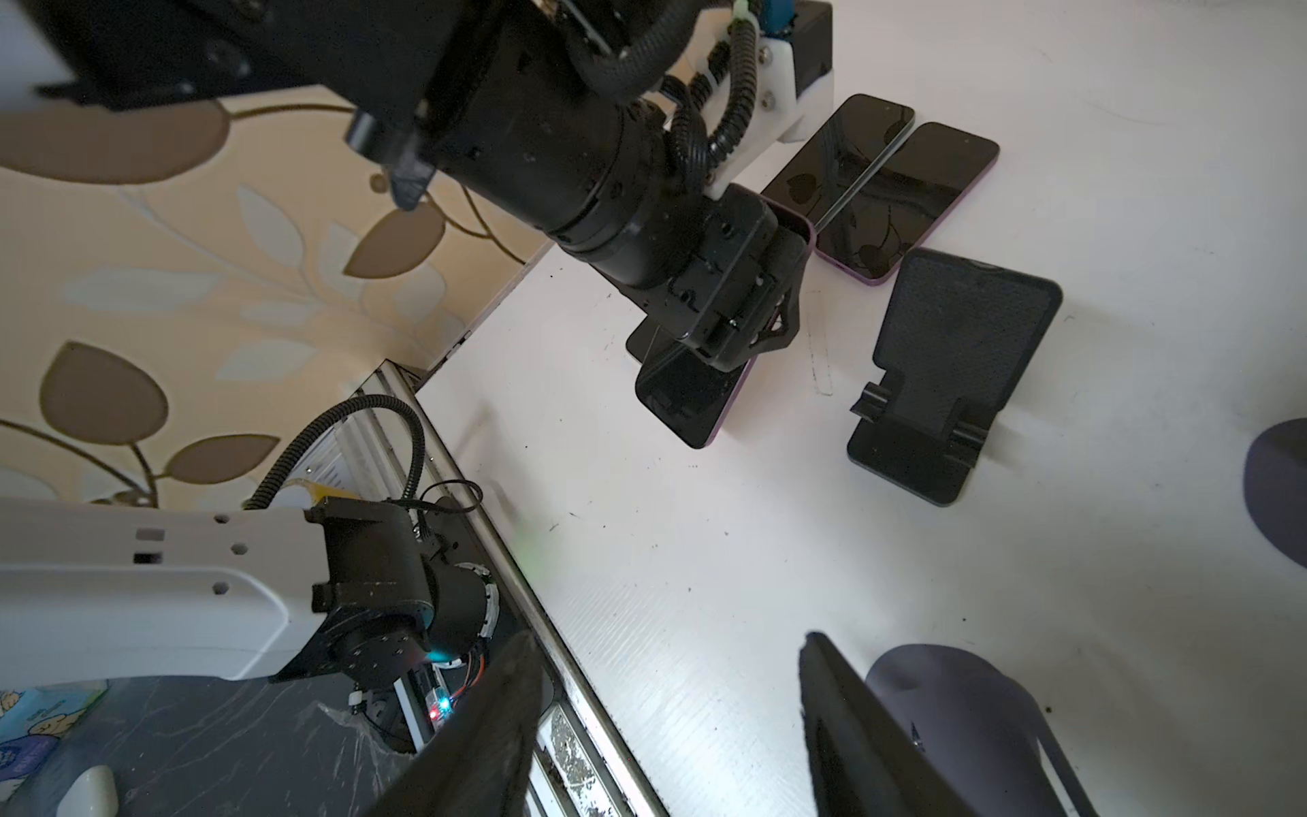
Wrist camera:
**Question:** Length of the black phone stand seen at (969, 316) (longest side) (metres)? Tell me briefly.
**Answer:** Roughly 0.136 m.

